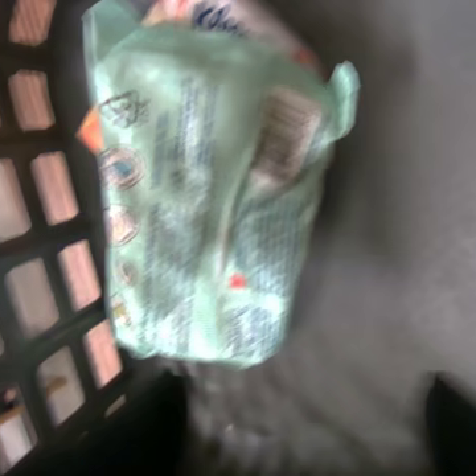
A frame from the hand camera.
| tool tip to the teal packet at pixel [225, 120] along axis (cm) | 5 |
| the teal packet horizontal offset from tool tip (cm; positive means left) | 2 |
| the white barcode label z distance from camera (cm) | 12 |
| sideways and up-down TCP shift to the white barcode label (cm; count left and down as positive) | (0, -5) |
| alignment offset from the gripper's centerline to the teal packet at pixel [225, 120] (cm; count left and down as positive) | (2, -5) |
